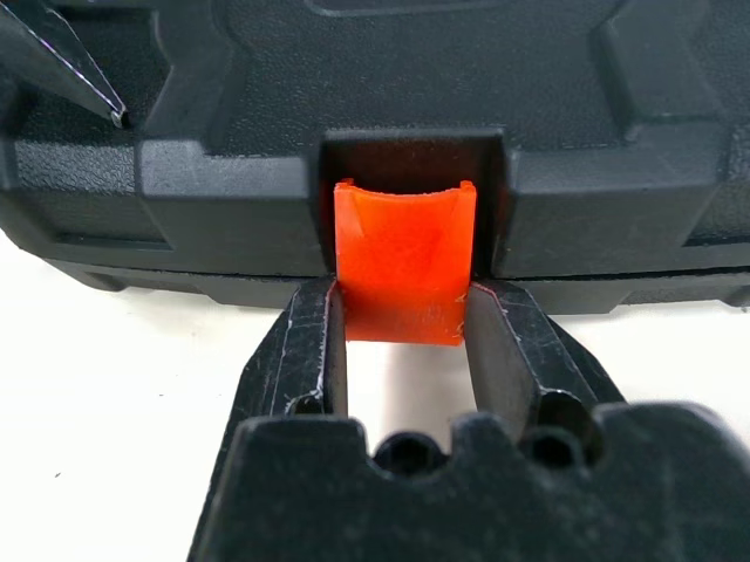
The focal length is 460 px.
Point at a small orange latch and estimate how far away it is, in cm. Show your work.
Pixel: (402, 245)
Edges: (338, 262), (470, 263)
Apparent size = √((470 - 338)² + (263 - 262)²) = 132 px
True size ≈ 3.0 cm
Depth = focal length × true size / apparent size = 460 × 3.0 / 132 = 10.5 cm
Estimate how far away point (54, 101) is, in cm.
11.1
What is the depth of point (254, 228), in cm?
10.2
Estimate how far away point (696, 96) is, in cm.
8.8
